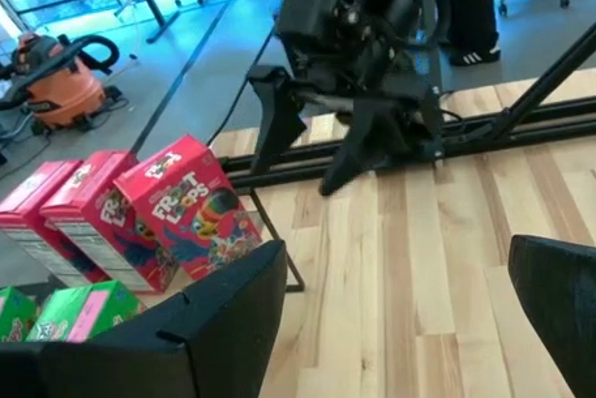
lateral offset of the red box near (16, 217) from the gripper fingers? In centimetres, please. 28.2 cm to the left
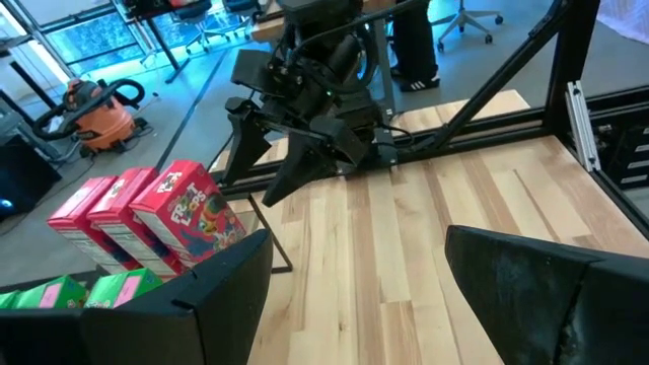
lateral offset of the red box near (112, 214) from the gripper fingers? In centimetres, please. 22.4 cm to the left
